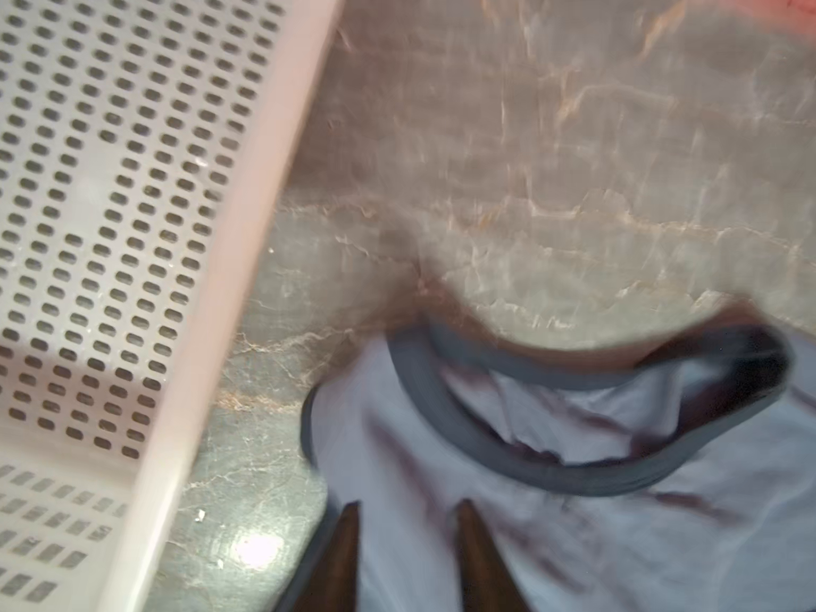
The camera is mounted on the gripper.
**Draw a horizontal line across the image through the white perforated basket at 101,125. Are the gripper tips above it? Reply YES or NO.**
NO

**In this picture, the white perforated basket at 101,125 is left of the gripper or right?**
Left

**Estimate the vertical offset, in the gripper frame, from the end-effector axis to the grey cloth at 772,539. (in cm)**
13.1cm down

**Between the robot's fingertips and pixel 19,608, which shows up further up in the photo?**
The robot's fingertips

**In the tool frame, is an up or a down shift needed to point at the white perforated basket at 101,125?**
Up

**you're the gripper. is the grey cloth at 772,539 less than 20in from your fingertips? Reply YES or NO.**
YES

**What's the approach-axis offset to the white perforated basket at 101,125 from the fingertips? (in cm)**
15.7cm

